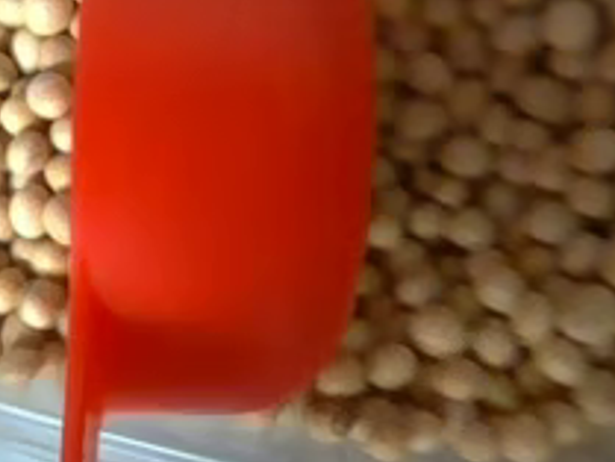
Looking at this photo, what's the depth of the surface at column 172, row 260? 9.2cm
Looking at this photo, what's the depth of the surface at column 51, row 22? 12.9cm
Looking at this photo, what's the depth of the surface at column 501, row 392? 13.4cm
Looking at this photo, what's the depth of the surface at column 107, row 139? 9.1cm
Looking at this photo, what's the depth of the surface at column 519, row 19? 13.2cm
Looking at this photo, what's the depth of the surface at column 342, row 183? 9.9cm
